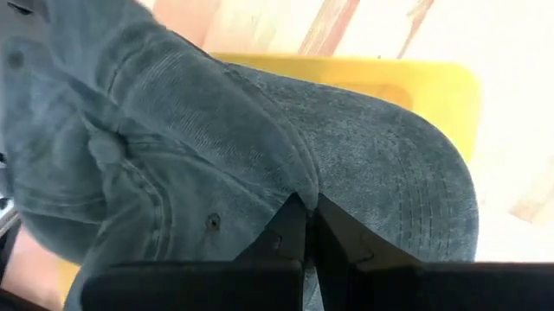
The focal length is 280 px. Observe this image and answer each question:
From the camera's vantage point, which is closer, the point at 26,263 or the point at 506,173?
the point at 506,173

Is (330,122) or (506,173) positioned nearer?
(330,122)

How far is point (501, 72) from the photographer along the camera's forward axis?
0.656ft

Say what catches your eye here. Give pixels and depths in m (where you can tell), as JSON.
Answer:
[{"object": "brim", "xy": [407, 180], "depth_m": 0.121}, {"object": "bin", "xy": [433, 78]}, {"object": "hat", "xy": [216, 148], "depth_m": 0.109}]

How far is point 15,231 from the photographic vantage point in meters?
0.255

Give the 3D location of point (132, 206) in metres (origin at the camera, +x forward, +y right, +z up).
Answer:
(0.126, -0.067, -0.022)

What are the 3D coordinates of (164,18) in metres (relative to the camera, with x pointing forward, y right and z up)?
(0.208, -0.085, 0.105)

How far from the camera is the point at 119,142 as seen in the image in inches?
4.95

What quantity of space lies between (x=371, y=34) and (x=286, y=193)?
0.514 feet

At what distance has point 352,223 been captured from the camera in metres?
0.076

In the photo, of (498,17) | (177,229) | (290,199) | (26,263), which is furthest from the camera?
(26,263)

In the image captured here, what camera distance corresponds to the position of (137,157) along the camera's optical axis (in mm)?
127

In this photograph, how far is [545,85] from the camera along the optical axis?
0.200 m

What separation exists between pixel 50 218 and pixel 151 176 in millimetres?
59

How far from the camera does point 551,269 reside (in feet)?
0.110

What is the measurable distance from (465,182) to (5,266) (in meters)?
0.380

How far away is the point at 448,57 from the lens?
201 mm

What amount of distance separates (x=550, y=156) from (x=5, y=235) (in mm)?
468
